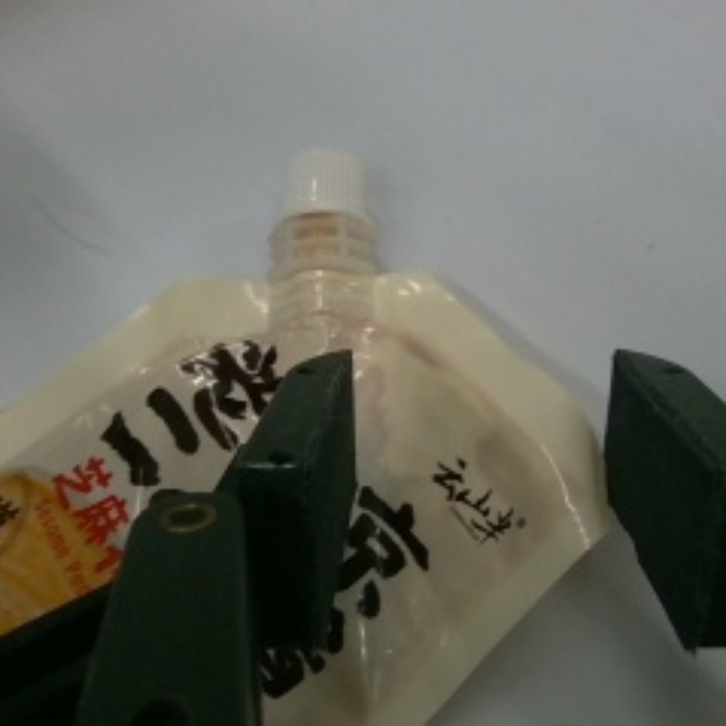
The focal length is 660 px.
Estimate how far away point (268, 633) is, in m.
0.071
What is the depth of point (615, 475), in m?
0.090
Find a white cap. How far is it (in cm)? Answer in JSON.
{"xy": [323, 180], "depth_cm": 13.8}
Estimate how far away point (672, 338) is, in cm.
12.4
